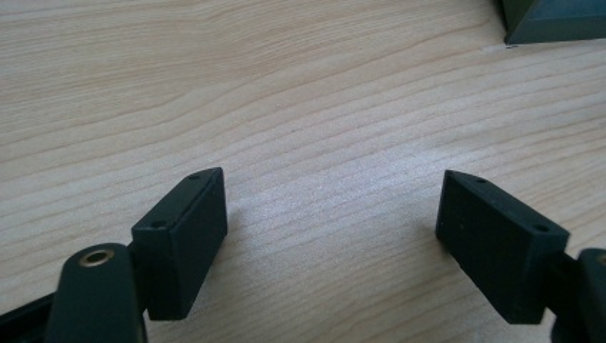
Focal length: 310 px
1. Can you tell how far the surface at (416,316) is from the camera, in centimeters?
9.6 centimetres
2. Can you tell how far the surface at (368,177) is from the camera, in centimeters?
11.9 centimetres
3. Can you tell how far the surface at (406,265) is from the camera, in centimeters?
10.4 centimetres
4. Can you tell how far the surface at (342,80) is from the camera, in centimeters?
14.1 centimetres
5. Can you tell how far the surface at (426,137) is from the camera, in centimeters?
12.7 centimetres
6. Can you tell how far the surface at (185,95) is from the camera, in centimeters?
13.7 centimetres
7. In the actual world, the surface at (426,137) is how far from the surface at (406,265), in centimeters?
5.3 centimetres
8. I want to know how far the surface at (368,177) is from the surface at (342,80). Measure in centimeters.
5.0 centimetres
